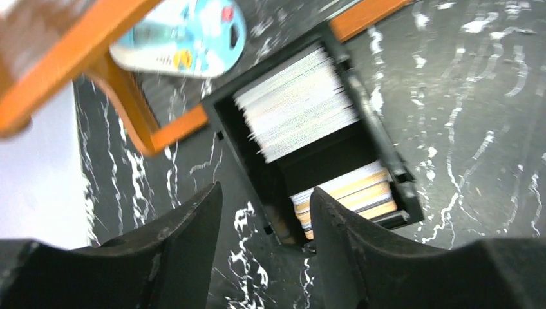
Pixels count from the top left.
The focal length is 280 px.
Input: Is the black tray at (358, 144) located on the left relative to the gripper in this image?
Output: no
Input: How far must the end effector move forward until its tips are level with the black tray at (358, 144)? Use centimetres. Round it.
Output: approximately 8 centimetres
